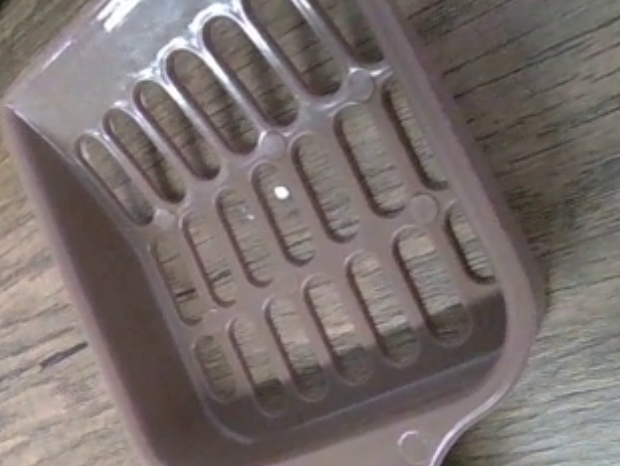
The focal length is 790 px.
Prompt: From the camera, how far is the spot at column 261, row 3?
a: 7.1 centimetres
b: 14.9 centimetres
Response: b

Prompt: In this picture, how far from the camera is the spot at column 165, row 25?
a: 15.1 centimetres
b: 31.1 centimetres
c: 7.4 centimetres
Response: a

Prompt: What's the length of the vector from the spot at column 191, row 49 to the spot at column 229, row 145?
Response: 2.1 centimetres

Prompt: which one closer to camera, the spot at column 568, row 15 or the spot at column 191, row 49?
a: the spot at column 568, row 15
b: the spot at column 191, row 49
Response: a

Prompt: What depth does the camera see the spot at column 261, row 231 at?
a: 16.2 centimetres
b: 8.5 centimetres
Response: a

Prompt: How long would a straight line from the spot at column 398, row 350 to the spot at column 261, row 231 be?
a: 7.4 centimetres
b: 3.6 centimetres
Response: b

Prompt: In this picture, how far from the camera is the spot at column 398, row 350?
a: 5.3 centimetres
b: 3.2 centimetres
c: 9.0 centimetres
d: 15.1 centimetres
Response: d

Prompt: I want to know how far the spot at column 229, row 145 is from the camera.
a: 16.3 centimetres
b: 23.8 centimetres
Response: a

